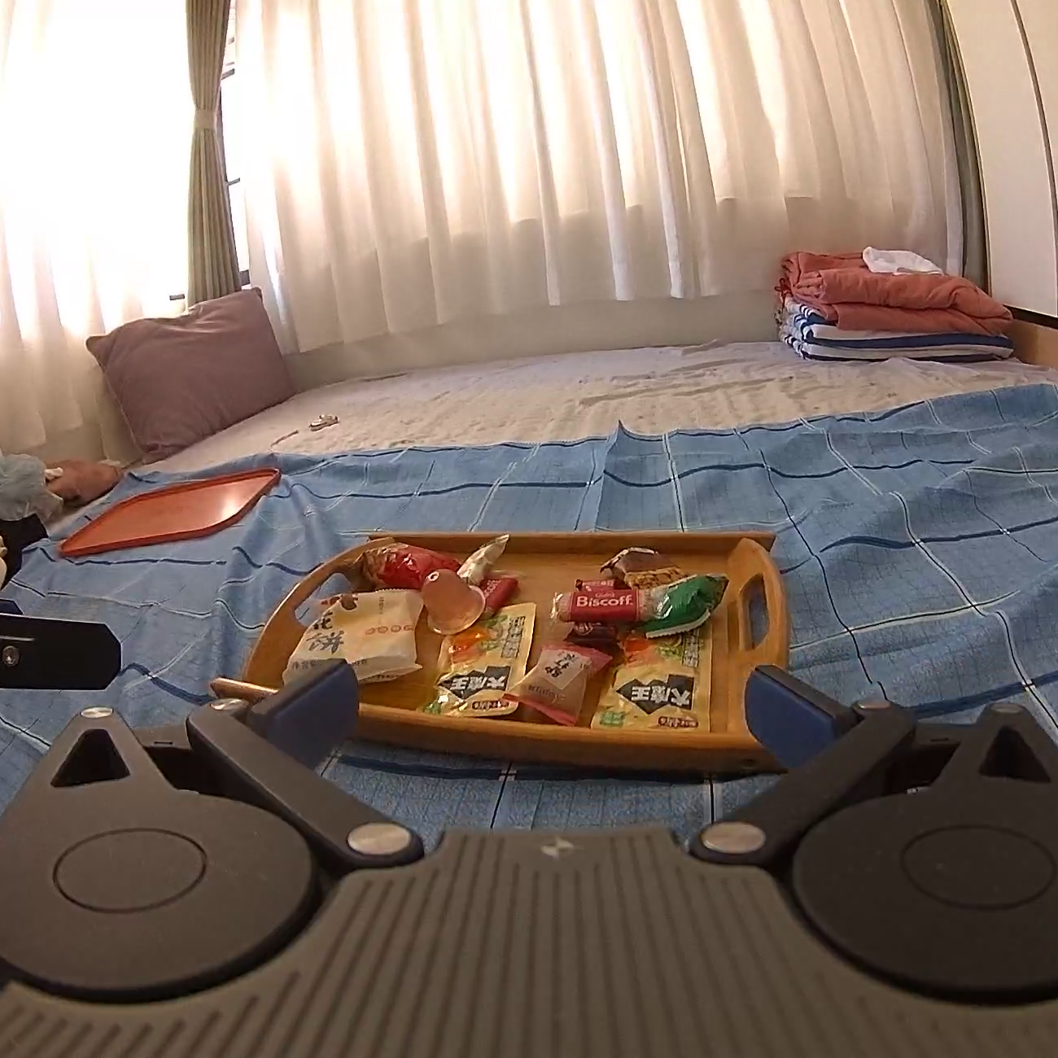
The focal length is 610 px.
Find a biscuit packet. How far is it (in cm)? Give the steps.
Pixel: (658, 688)
Edge pixels: (612, 675), (710, 678)
Apparent size = sqrt((710 - 612)**2 + (678 - 675)**2) = 98 px
Real size ~ 6.0 cm
Depth = focal length * real size / apparent size = 610 * 6.0 / 98 = 37.3 cm
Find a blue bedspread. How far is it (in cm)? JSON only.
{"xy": [966, 553], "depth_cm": 43.9}
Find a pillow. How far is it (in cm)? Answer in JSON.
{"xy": [184, 376], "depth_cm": 137.4}
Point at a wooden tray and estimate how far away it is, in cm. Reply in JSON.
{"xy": [546, 563], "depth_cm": 51.9}
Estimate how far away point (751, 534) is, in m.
0.492
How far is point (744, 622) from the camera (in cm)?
39.0
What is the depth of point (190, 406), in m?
1.394
